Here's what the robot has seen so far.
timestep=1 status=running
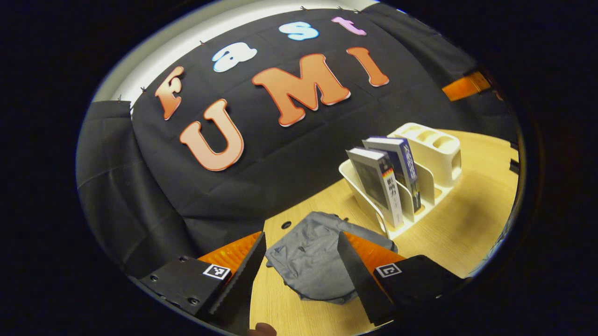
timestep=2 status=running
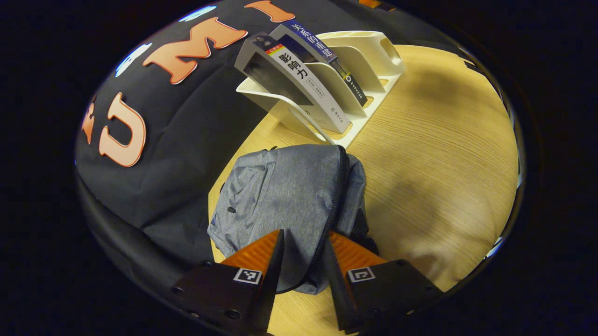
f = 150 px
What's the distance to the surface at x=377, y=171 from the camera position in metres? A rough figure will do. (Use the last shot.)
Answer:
~0.18 m
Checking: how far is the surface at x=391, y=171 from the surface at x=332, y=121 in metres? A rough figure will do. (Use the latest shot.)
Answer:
~0.13 m
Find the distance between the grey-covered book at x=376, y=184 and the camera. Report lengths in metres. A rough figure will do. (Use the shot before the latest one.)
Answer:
~0.34 m
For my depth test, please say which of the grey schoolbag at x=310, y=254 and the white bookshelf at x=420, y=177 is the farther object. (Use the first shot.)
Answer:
The grey schoolbag
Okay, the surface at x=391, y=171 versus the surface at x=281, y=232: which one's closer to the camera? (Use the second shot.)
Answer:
The surface at x=281, y=232
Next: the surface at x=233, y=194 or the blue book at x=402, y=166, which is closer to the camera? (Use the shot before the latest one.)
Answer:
The blue book at x=402, y=166
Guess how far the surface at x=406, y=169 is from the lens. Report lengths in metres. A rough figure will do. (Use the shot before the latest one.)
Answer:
~0.29 m
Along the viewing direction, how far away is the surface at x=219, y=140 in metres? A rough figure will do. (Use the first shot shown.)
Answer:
~0.59 m
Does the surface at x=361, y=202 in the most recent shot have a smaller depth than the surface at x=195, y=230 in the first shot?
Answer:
Yes
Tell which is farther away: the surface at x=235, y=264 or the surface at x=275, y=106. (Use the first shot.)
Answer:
The surface at x=275, y=106
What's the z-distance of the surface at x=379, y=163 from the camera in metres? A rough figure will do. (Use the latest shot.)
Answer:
~0.19 m
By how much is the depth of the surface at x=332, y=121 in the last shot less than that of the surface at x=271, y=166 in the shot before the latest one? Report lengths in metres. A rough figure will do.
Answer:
0.43 m
